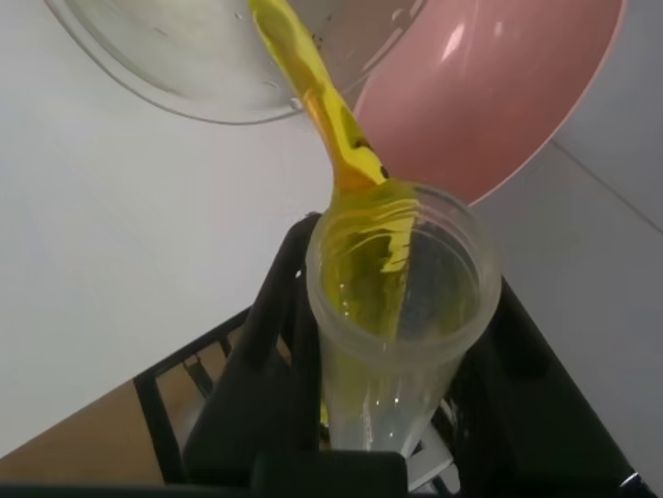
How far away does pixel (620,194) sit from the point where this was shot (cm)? 35.0cm
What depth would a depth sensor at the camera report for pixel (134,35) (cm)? 17.9cm
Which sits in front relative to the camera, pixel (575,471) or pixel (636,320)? pixel (575,471)
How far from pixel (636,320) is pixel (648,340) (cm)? 2.2cm
